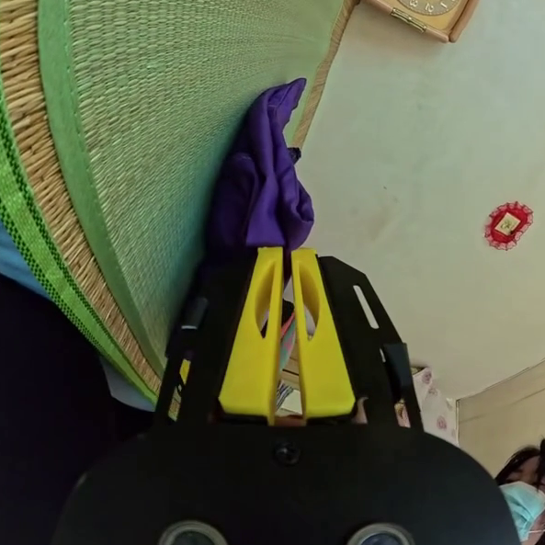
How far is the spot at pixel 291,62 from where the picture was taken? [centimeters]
Around 39.1 cm.

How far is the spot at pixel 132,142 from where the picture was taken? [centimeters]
Around 13.4 cm.

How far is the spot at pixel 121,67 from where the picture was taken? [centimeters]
Around 9.4 cm.

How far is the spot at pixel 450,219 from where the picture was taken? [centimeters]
Around 114.8 cm.

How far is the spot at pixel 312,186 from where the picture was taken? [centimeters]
Around 125.4 cm.

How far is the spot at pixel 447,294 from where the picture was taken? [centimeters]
Around 150.2 cm.

